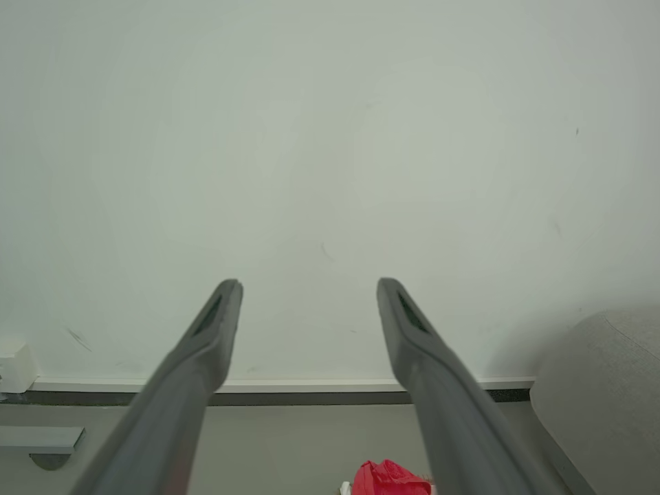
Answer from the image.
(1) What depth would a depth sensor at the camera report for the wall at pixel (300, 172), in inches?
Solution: 21.6 inches
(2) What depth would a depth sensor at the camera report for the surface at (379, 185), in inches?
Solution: 22.7 inches
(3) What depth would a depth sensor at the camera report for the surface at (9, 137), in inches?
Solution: 18.2 inches
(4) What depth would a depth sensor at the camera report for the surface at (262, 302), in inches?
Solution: 24.8 inches
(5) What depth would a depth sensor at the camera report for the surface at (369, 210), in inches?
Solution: 23.2 inches
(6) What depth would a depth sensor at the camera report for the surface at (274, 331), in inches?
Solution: 25.9 inches
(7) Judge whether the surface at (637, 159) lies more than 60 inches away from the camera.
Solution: nope
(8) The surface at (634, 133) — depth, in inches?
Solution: 23.7 inches
